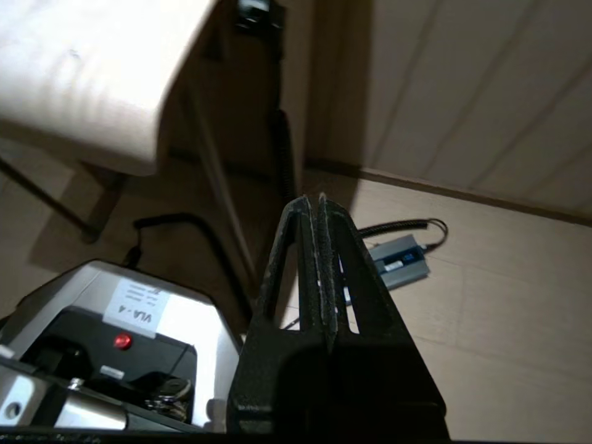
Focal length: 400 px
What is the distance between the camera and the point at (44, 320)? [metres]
0.72 m
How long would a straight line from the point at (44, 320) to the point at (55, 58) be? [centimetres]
64 cm
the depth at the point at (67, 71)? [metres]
0.25 m
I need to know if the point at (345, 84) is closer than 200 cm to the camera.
yep
